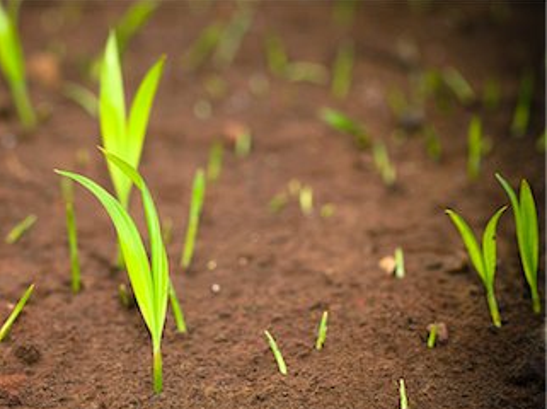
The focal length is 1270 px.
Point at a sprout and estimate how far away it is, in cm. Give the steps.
Position in the image: (137, 254)
Edges: (109, 152), (159, 392)
Apparent span = sqrt((159 - 109)**2 + (392 - 152)**2) = 245 px
Physical span ~ 8.4 cm
Distance = focal length * physical span / apparent span = 1270 * 8.4 / 245 = 43.5 cm
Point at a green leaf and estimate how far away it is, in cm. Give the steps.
Position in the image: (469, 242)
Edges: (450, 210), (484, 282)
Apparent span = sqrt((484 - 450)**2 + (282 - 210)**2) = 80 px
Physical span ~ 2.9 cm
Distance = focal length * physical span / apparent span = 1270 * 2.9 / 80 = 46.0 cm
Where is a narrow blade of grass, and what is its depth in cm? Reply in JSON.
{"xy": [12, 316], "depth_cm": 46.4}
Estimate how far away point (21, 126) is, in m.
0.618
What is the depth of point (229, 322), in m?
0.483
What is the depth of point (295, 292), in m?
0.497
